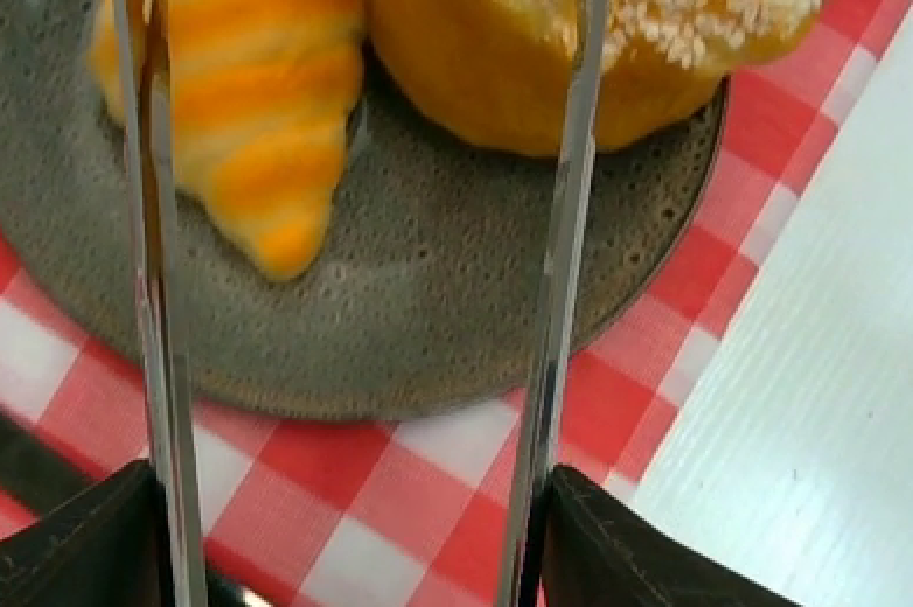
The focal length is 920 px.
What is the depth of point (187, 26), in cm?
25.4
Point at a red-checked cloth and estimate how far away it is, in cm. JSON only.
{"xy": [367, 526], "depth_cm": 29.1}
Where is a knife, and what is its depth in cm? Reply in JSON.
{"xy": [24, 468], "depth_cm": 28.5}
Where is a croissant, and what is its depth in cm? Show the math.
Pixel: (262, 8)
Endpoints: (168, 48), (361, 39)
Size in the image = sqrt((361 - 168)^2 + (48 - 39)^2) = 193 px
True size ≈ 5.7 cm
Distance = focal length * true size / size in the image = 920 * 5.7 / 193 = 27.2 cm
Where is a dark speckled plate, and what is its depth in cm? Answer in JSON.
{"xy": [409, 321], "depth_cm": 28.7}
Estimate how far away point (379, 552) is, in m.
0.29
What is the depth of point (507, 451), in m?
0.29
